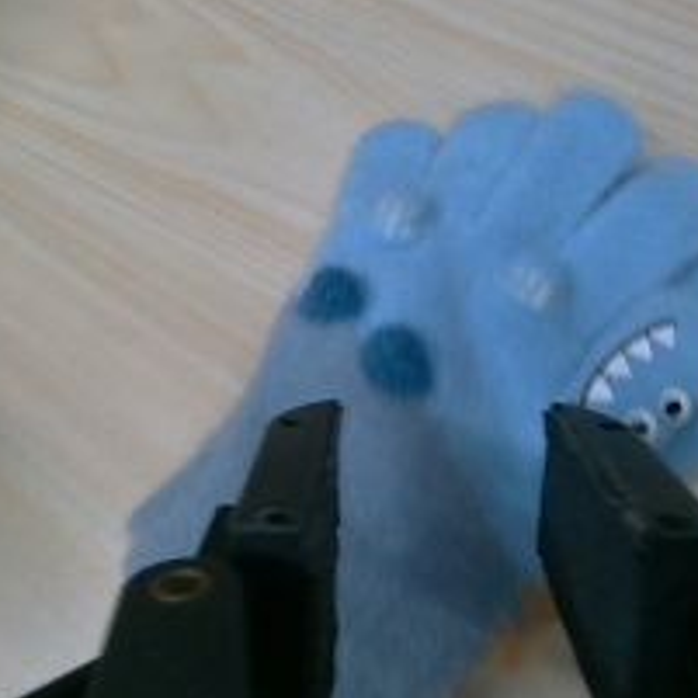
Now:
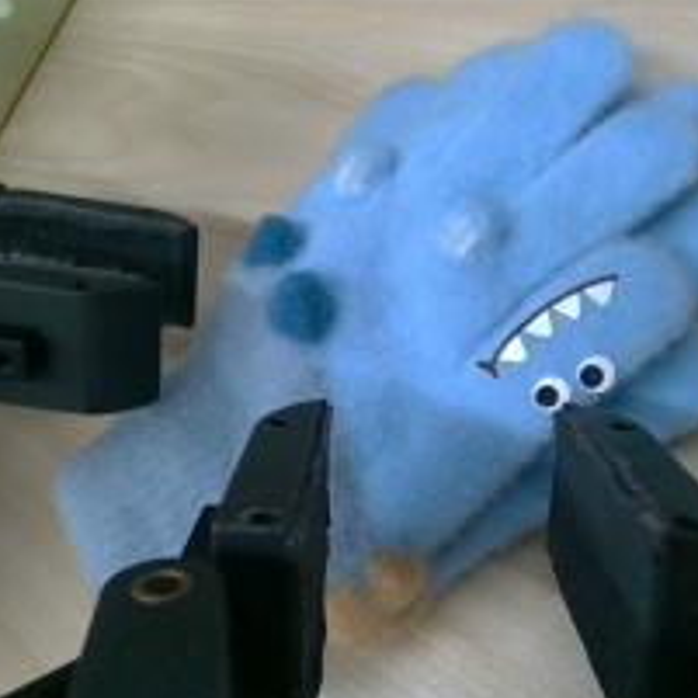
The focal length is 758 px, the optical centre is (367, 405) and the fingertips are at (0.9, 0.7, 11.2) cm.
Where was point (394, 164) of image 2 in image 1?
[436, 212]
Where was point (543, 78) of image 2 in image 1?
[571, 143]
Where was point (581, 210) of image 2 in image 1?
[627, 264]
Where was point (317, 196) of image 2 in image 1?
[367, 241]
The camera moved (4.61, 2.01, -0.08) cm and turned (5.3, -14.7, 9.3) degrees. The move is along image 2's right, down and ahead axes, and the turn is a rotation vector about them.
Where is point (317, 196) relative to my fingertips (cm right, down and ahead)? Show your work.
Same point in image 1: (367, 241)
Lens distortion: small
With the camera's turn undone = (367, 241) rotated by (-5.3, 14.7, -9.3) degrees = (542, 296)
Shift in x = 542 - 317 = 225 px
Pixels from centre = 542 - 367 = 175 px
Depth = (focal length * move right - pixels from centre * move ahead) / shift = (758 * 4.61 - 175 * (-0.08)) / 225 = (3494.38 - (-14)) / 225 = 3508.38 / 225 = 15.6 cm
Right of the camera = (x - centre x) * depth / focal length = (317 - 367) * 15.6 / 758 = -1.0 cm
Down from the camera = (y - centre y) * depth / focal length = (196 - 405) * 15.6 / 758 = -4.3 cm
Offset = (right, down, depth) - fingertips = (-1.0, -4.3, 15.6) - (0.9, 0.7, 11.2) = (-1.9, -5.0, 4.4) cm
Is that point where the fingertips would close? no
